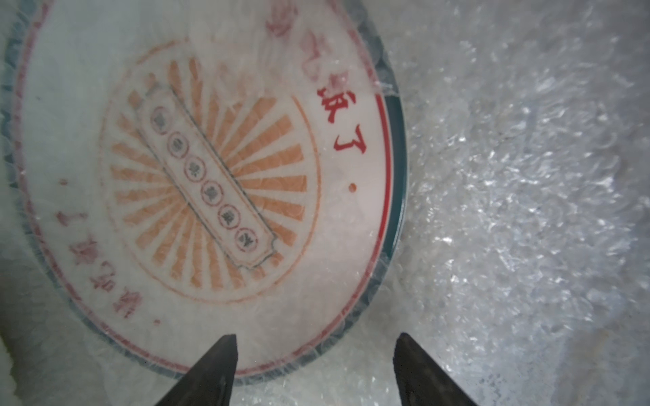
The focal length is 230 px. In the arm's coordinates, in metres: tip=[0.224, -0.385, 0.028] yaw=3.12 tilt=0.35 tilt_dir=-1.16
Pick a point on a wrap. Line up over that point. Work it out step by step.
Wrap: at (528, 183)
Spot straight below the gripper: (324, 318)
Offset right in the image: about 0.076 m
Offset up in the image: about 0.059 m
Image right, in the arm's axes = (cos(yaw), sin(yaw)) = (cos(3.12), sin(3.12)) = (-1.000, 0.022)
Image up, in the arm's axes = (-sin(yaw), cos(yaw)) = (-0.022, -1.000)
Move = offset right * image right + offset up * image up = 0.076 * (-1.000, 0.022) + 0.059 * (-0.022, -1.000) = (-0.077, -0.057) m
New position = tip + move = (0.224, -0.385) + (-0.077, -0.057) = (0.147, -0.442) m
Distance to move = sqrt((-0.077)^2 + (-0.057)^2) = 0.096 m
Lined up already (within 0.02 m)? 0.096 >= 0.02, so no
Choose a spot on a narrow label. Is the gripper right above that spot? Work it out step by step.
Narrow label: at (203, 183)
Spot straight below the gripper: (324, 318)
Offset right in the image: about -0.055 m
Offset up in the image: about 0.058 m
Image right, in the arm's axes = (cos(yaw), sin(yaw)) = (cos(3.12), sin(3.12)) = (-1.000, 0.022)
Image up, in the arm's axes = (-sin(yaw), cos(yaw)) = (-0.022, -1.000)
Move = offset right * image right + offset up * image up = -0.055 * (-1.000, 0.022) + 0.058 * (-0.022, -1.000) = (0.054, -0.059) m
New position = tip + move = (0.224, -0.385) + (0.054, -0.059) = (0.278, -0.444) m
Distance to move = sqrt(0.054^2 + (-0.059)^2) = 0.080 m
Lined up (within 0.02 m)? 0.080 >= 0.02, so no
